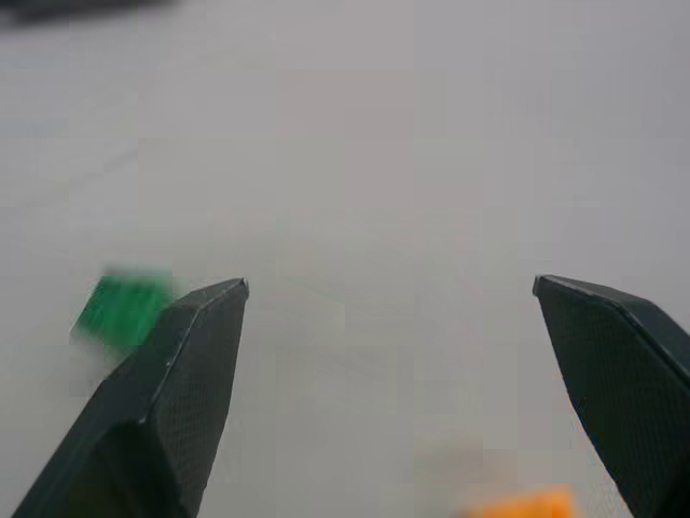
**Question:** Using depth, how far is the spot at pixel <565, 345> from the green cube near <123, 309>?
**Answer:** about 15.4 cm

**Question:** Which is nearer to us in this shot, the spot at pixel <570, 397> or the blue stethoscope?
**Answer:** no blue stethoscope in view

